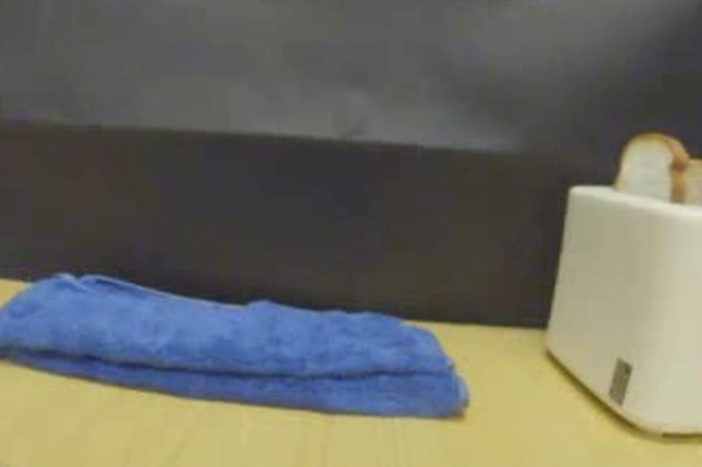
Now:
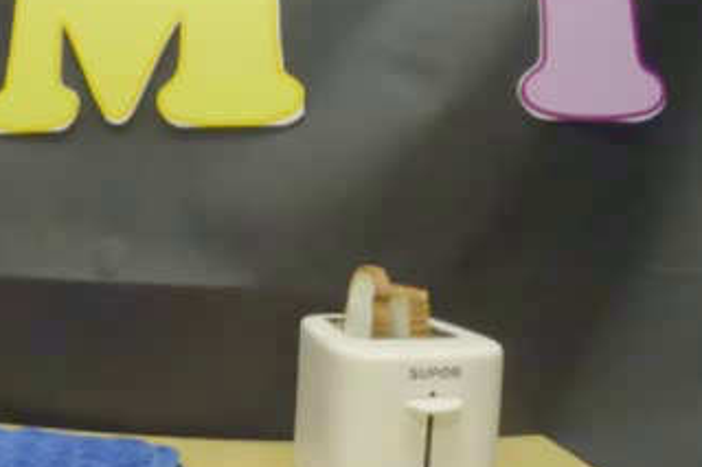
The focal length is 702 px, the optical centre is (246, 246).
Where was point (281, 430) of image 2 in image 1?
[532, 315]
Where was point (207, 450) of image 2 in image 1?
[457, 335]
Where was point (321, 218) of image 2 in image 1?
[587, 85]
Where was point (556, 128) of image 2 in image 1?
out of view
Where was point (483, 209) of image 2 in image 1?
out of view
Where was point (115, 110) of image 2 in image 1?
out of view
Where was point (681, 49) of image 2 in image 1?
out of view
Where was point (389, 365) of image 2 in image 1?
out of view
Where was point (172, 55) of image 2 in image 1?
out of view
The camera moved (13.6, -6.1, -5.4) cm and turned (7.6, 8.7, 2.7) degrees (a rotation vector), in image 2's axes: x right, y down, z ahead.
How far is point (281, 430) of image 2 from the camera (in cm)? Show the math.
Same point in image 1: (532, 315)
Lens distortion: too large to triangulate
Estimated depth ≈ 69.1 cm
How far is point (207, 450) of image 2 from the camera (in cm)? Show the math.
Same point in image 1: (457, 335)
Lens distortion: too large to triangulate
Estimated depth ≈ 66.5 cm
